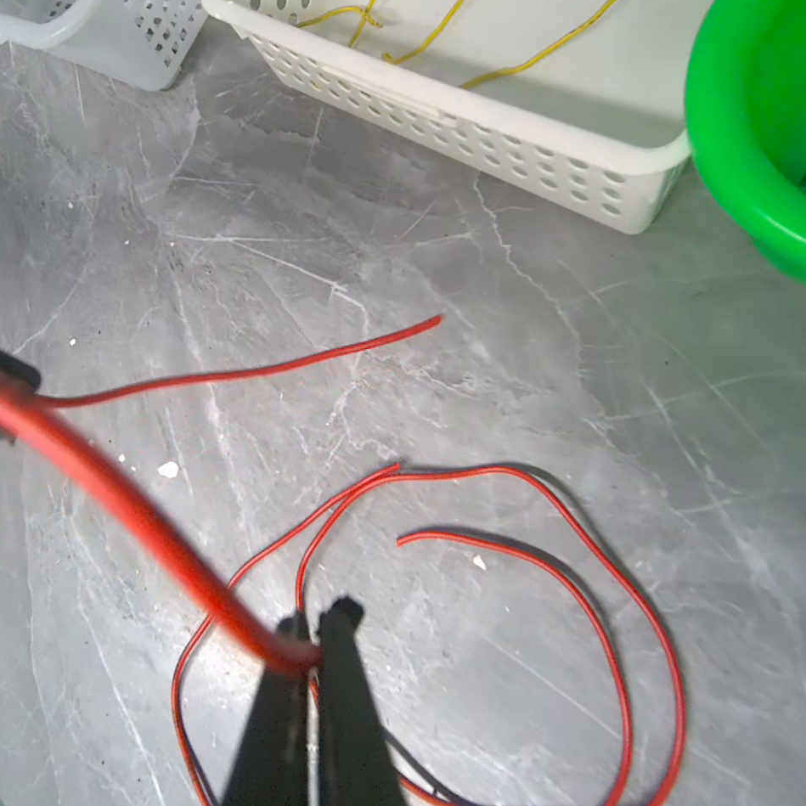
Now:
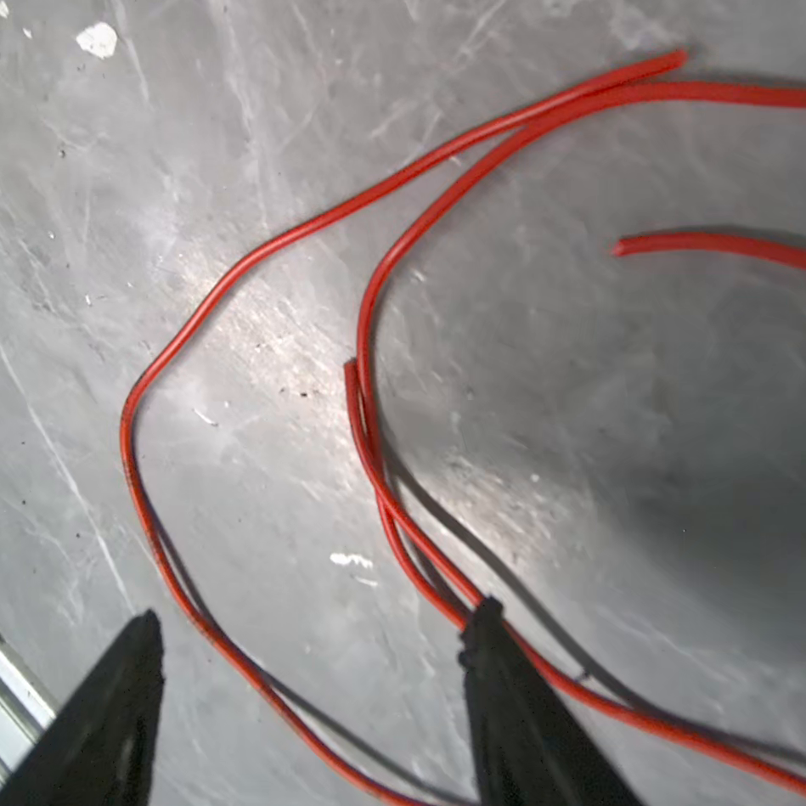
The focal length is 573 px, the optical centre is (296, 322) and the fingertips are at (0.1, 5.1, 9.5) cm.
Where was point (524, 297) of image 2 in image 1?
[367, 570]
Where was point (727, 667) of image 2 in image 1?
[495, 762]
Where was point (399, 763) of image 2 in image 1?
out of view
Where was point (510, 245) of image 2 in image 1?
[357, 546]
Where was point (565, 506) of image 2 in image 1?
[404, 681]
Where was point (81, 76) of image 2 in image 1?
[159, 486]
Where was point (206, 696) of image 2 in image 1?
out of view
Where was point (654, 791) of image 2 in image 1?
out of view
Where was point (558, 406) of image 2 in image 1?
[390, 624]
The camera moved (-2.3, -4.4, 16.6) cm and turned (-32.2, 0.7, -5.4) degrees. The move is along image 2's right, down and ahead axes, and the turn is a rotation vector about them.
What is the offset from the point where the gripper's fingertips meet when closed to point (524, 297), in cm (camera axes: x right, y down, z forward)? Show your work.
Match in image 1: (367, 570)
Lens distortion: small
Corrected for the turn = (367, 570) rotated by (32.2, -0.7, 5.4) degrees = (348, 238)
Parallax in x = 348 - 524 = -176 px
Pixels from centre = 348 - 296 = 52 px
Depth = (focal length · move right - pixels from centre · move ahead) / parallax = (573 · (-2.3) - 52 · 16.6) / (-176) = (-1317.9 - 863.2) / (-176) = -2181.1 / (-176) = 12.4 cm
Right of the camera = (x - centre x) · depth / focal length = (524 - 296) · 12.4 / 573 = 4.9 cm
Down from the camera = (y - centre y) · depth / focal length = (297 - 322) · 12.4 / 573 = -0.5 cm
From the fingertips = (right, down, depth) - fingertips = (4.9, -0.5, 12.4) - (0.1, 5.1, 9.5) = (4.8, -5.6, 2.9) cm
Is that point where the fingertips would close? no
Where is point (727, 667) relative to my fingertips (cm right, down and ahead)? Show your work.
Match in image 1: (495, 762)
Lens distortion: small
Corrected for the turn = (495, 762) rotated by (32.2, -0.7, 5.4) degrees = (427, 387)
Parallax in x = 427 - 727 = -300 px
Pixels from centre = 427 - 296 = 131 px
Depth = (focal length · move right - pixels from centre · move ahead) / parallax = (573 · (-2.3) - 131 · 16.6) / (-300) = (-1317.9 - 2174.6) / (-300) = -3492.5 / (-300) = 11.6 cm
Right of the camera ≈ 8.7 cm
Down from the camera ≈ 6.6 cm
From the fingertips = (right, down, depth) - fingertips = (8.7, 6.6, 11.6) - (0.1, 5.1, 9.5) = (8.6, 1.5, 2.1) cm
Is that point where the fingertips would close? no
